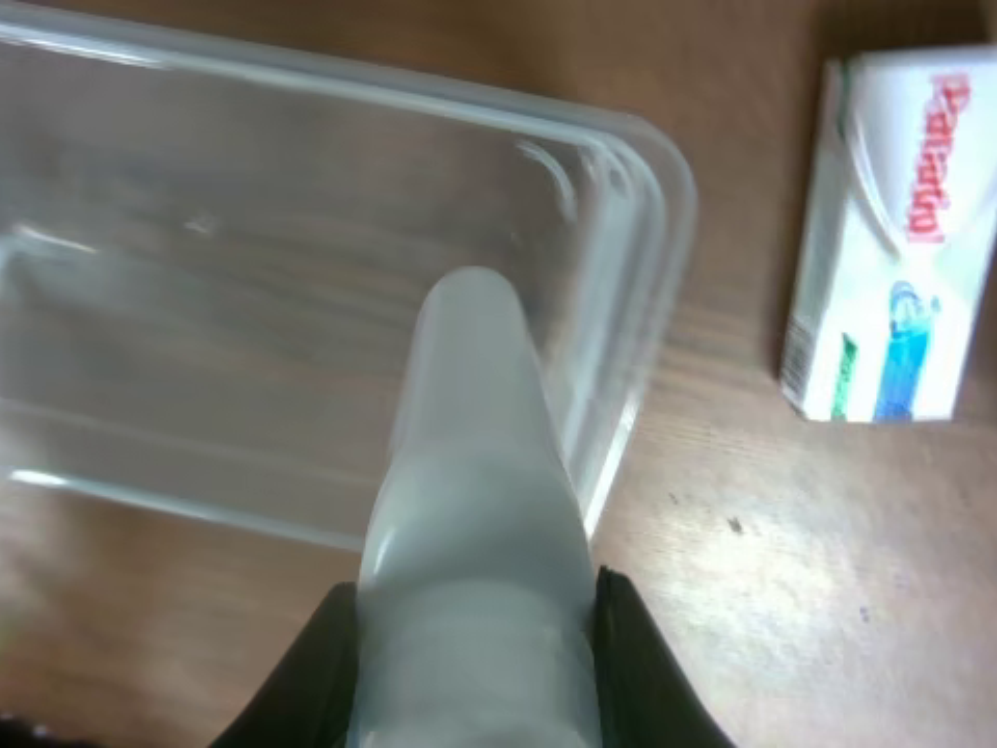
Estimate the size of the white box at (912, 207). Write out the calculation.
True span: about 12.3 cm
Opposite edges: (882, 420), (936, 50)
Apparent span = sqrt((936 - 882)^2 + (420 - 50)^2) = 374 px
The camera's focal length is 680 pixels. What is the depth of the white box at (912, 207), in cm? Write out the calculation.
Depth = focal length * true span / apparent span = 680 * 12.3 / 374 = 22.4 cm
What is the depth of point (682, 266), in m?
0.26
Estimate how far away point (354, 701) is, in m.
0.08
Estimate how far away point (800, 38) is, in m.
0.22
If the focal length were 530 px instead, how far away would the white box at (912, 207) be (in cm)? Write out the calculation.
Depth = focal length * true span / apparent span = 530 * 12.3 / 374 = 17.4 cm
